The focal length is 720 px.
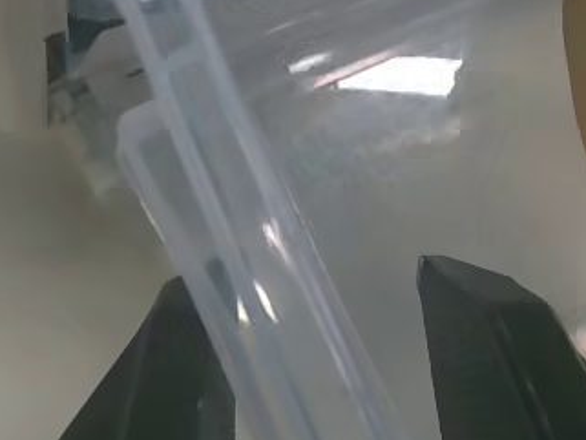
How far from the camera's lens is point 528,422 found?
0.065m

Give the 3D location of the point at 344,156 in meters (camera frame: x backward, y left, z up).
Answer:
(-0.169, -0.012, 0.015)

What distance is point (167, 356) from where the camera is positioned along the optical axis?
0.076 m

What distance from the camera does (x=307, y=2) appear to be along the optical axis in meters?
0.171

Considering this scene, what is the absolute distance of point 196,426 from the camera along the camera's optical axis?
69 mm

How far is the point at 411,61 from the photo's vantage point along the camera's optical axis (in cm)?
17.5

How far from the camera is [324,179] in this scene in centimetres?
16.7

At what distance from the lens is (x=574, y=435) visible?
6.4cm

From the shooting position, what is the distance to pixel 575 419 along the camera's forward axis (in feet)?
0.214

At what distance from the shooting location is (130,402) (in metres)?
0.070

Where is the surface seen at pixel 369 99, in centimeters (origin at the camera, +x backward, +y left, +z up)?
(-17.2, -1.8, 2.9)
